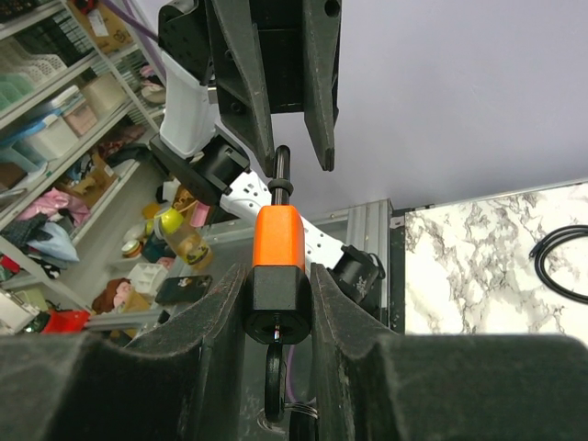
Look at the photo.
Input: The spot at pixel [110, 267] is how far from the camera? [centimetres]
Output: approx. 235.1 cm
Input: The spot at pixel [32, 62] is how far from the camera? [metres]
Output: approx. 1.979 m
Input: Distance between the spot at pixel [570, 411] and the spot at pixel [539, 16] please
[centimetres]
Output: approx. 67.0 cm
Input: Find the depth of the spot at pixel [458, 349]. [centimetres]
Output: approx. 3.3 cm
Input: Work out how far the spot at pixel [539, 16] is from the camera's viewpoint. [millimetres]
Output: approx. 520 mm
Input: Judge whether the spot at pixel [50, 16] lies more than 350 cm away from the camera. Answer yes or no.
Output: no
